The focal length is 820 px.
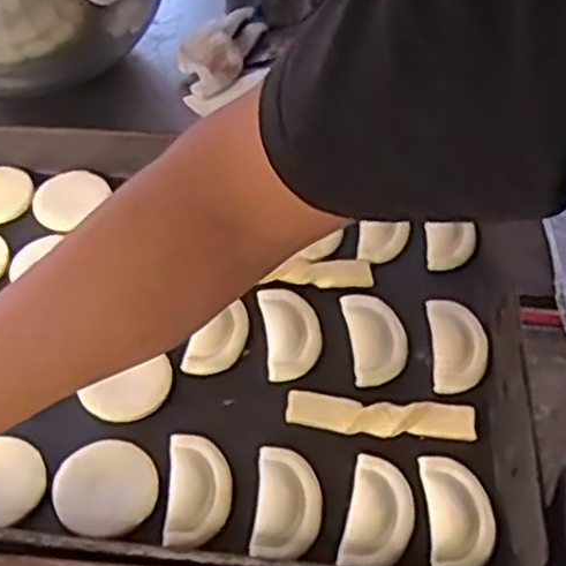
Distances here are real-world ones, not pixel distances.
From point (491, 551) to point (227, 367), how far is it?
230mm

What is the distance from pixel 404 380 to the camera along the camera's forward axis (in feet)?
2.12

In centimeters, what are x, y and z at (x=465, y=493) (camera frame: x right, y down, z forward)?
(12.3, 14.4, 57.9)

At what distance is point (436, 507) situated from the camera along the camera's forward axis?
57.3 cm

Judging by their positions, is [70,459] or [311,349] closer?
[70,459]

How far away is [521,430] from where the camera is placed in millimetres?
587

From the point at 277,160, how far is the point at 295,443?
0.990 feet

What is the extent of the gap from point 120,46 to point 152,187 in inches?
17.98

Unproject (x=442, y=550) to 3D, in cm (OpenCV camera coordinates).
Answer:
(10.2, 17.4, 55.3)

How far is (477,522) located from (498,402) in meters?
0.10

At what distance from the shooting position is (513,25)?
25.7 centimetres

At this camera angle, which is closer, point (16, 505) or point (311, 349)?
point (16, 505)

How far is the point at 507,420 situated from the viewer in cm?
60.4

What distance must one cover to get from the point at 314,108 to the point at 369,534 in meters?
0.33

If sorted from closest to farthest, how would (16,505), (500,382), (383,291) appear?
(16,505) → (500,382) → (383,291)

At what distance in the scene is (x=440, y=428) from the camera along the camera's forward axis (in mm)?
615

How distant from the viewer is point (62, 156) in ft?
2.51

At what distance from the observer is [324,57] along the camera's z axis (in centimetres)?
32.6

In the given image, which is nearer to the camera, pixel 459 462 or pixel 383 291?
pixel 459 462

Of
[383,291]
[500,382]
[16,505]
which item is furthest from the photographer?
[383,291]

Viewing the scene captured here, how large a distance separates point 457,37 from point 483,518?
0.39 metres

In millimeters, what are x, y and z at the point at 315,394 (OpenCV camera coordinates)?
(23, 84, 629)

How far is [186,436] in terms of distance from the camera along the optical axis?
60.5cm
